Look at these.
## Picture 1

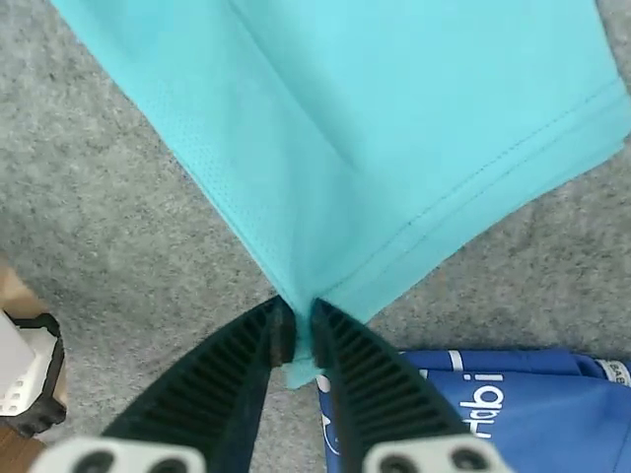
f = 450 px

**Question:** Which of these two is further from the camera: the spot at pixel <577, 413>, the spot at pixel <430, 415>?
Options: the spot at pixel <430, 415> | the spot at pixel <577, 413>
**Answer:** the spot at pixel <577, 413>

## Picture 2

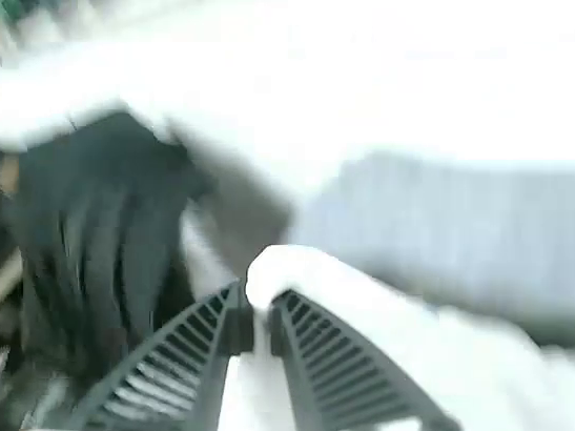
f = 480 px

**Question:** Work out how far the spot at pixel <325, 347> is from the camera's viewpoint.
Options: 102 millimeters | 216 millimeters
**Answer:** 102 millimeters

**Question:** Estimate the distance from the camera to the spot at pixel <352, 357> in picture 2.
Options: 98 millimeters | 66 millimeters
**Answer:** 98 millimeters

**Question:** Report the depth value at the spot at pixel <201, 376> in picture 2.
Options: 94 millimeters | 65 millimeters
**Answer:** 94 millimeters

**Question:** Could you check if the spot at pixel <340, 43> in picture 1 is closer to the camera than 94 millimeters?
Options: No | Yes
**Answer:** No

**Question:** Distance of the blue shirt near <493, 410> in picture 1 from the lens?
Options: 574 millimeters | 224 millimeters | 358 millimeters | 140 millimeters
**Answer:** 224 millimeters

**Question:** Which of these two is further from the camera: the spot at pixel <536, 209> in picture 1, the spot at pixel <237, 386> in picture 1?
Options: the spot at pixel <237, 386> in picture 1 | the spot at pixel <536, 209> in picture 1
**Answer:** the spot at pixel <536, 209> in picture 1

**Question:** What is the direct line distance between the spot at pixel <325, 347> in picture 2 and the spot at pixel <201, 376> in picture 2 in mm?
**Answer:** 26 millimeters

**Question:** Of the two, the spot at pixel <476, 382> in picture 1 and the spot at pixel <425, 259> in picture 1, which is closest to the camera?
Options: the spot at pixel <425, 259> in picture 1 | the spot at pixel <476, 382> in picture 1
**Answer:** the spot at pixel <425, 259> in picture 1

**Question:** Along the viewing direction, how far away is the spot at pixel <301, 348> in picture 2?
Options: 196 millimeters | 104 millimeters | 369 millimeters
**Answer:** 104 millimeters

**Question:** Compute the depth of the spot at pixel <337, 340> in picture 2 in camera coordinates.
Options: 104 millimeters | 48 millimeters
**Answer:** 104 millimeters

